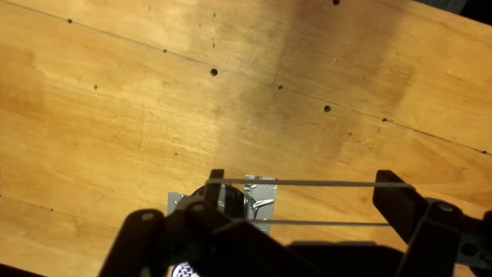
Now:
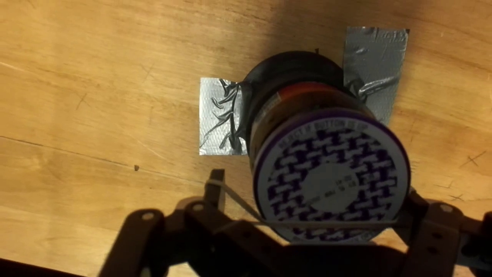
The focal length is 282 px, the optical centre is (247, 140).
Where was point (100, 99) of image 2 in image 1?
[112, 197]
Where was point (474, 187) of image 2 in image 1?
hidden
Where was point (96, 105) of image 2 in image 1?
[110, 200]
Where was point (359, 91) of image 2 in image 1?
[254, 205]
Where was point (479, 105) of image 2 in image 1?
[319, 217]
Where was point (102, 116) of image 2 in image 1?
[112, 205]
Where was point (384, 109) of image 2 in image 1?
[268, 215]
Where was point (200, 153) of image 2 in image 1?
hidden
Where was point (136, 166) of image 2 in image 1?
hidden
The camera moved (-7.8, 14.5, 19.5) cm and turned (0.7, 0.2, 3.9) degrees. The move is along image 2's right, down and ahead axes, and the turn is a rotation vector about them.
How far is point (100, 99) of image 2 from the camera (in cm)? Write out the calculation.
Match in image 1: (112, 197)
Lens distortion: small
With the camera's turn undone = (112, 197) rotated by (-0.7, -0.2, -3.9) degrees = (115, 210)
Disparity in y = 210 - 99 = 111 px
Pixels from centre = 210 - 140 = 70 px
Depth = (focal length * move down - pixels from centre * move ahead) / disparity = (282 * 14.5 - 70 * 19.5) / 111 = (4089 - 1365) / 111 = 2724 / 111 = 24.5 cm
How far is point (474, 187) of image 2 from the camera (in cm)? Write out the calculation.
Match in image 1: hidden, so can't triangulate
Depth ≈ 26.0 cm
